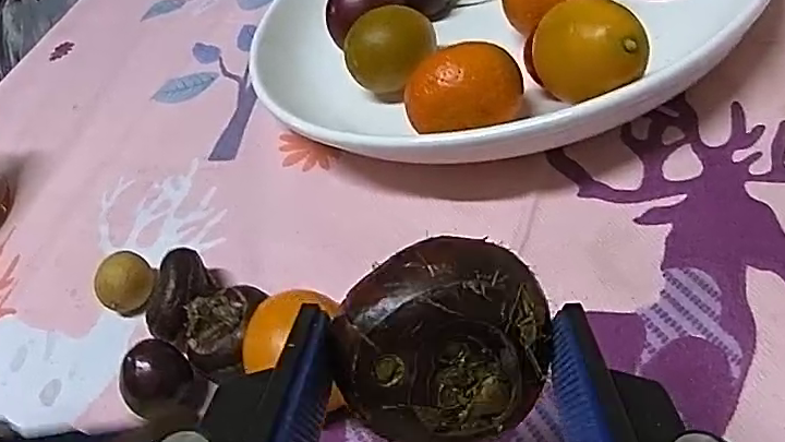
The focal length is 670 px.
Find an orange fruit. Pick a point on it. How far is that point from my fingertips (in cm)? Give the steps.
Where the fingertips would meet: pixel (449, 338), depth ≈ 12.9 cm
Orange fruit: pixel (467, 86), depth ≈ 22.6 cm
Forward = object depth - fingertip depth = 22.6 - 12.9 = 9.7 cm
Right of the fingertips ≈ 0.7 cm
Down from the fingertips ≈ -5.9 cm
Total distance = sqrt(forward^2 + right^2 + down^2) = sqrt(9.7^2 + 0.7^2 + (-5.9)^2) = 11.4 cm
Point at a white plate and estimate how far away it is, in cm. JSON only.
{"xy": [303, 82], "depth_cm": 31.1}
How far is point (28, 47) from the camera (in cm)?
112.4
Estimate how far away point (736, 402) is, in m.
0.15
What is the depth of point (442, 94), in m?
0.23
